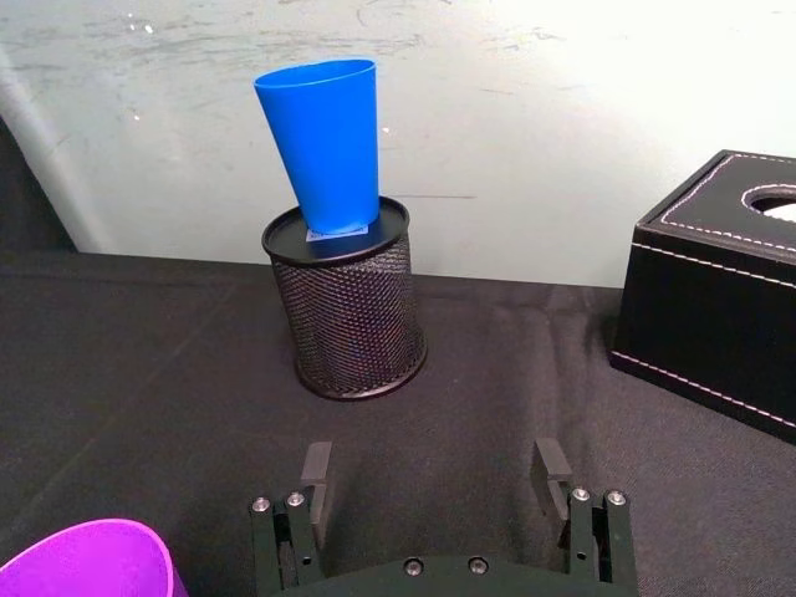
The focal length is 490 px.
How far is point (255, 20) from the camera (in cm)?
59.1
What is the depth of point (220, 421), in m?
0.297
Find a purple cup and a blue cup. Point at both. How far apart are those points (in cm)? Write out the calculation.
Purple cup: pixel (112, 556), depth ≈ 16.7 cm
Blue cup: pixel (319, 106), depth ≈ 22.8 cm
Gap across the image ≈ 18.9 cm
Depth gap = 22.8 − 16.7 = 6.1 cm
Distance = √(gap across the image² + depth gap²) = √(18.9² + 6.1²) = 19.9 cm
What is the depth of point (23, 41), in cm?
73.0
